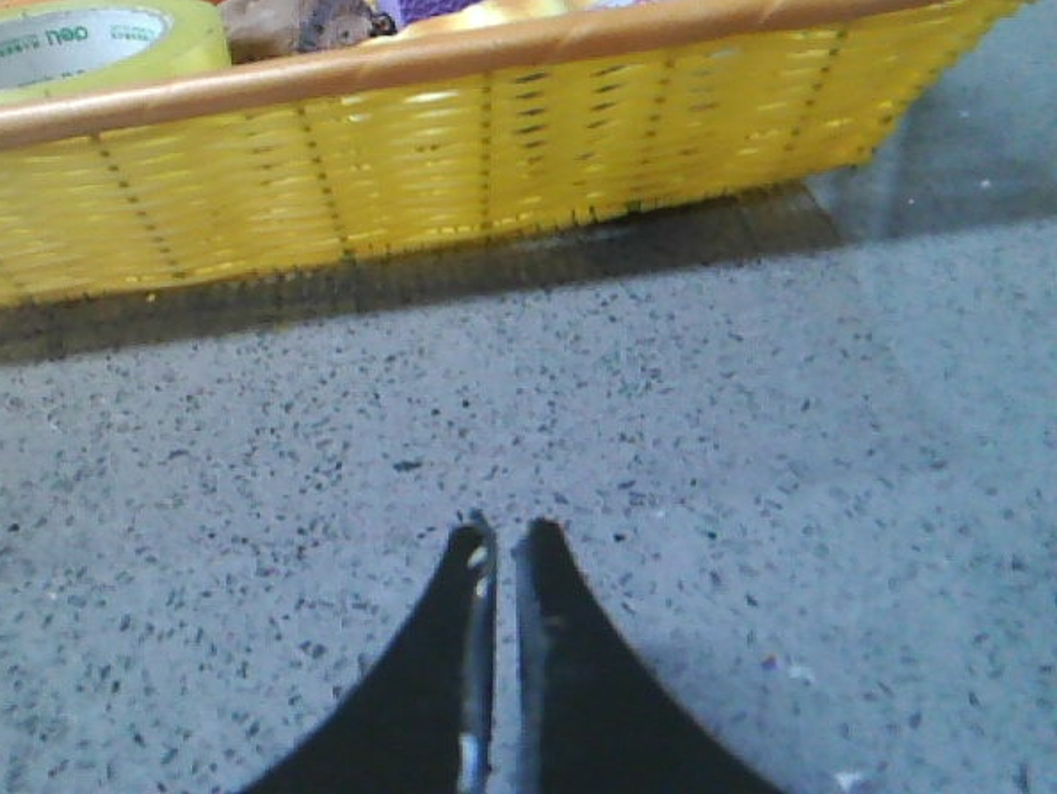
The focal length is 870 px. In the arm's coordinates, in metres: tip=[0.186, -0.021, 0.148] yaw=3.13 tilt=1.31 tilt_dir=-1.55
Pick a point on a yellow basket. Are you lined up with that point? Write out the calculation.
Yellow basket: pixel (454, 137)
Spot straight below the gripper: (532, 748)
Offset right in the picture ~ -0.006 m
Offset up in the picture ~ 0.123 m
Picture right, in the arm's axes = (cos(yaw), sin(yaw)) = (cos(3.13), sin(3.13)) = (-1.000, 0.012)
Picture up, in the arm's axes = (-sin(yaw), cos(yaw)) = (-0.012, -1.000)
Move = offset right * picture right + offset up * picture up = -0.006 * (-1.000, 0.012) + 0.123 * (-0.012, -1.000) = (0.005, -0.123) m
Goal = tip + move = (0.186, -0.021) + (0.005, -0.123) = (0.191, -0.144) m
Length of the move = sqrt(0.005**2 + (-0.123)**2) = 0.123 m
Lined up (within 0.02 m)? 0.123 >= 0.02, so no
